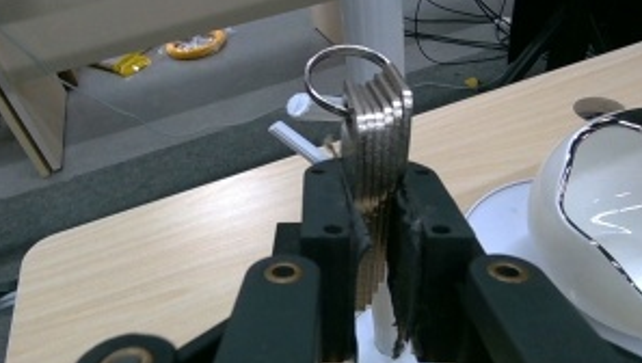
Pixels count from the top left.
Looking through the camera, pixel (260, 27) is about 235 cm away.
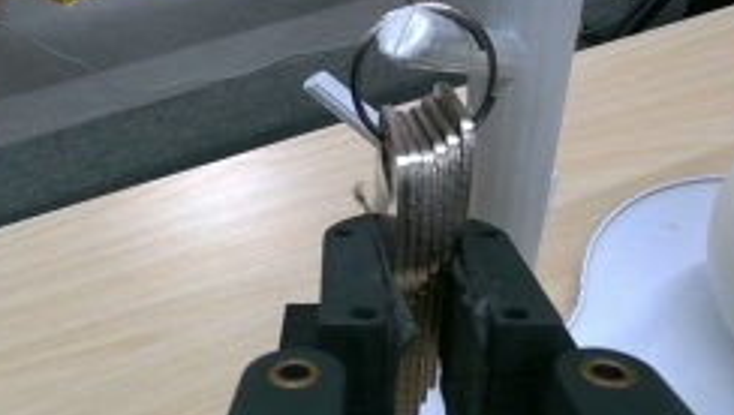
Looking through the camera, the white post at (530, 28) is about 12 cm away.
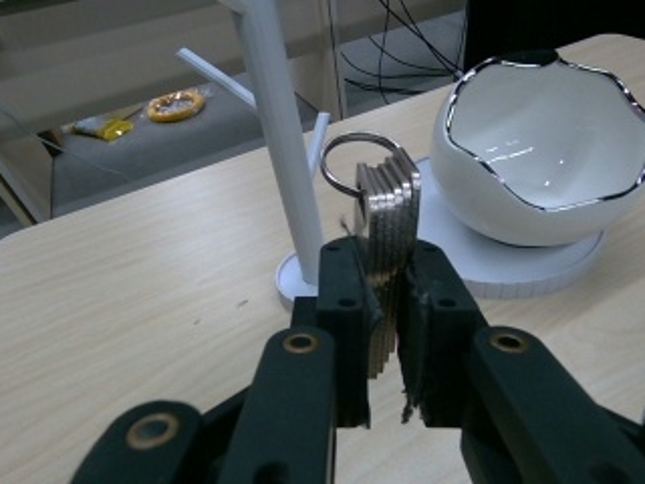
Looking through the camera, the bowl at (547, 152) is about 32 cm away.
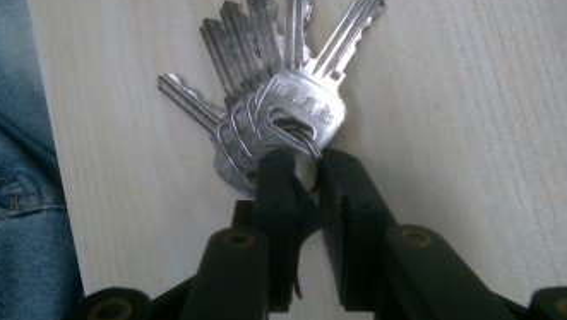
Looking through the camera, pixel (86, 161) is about 13 cm away.
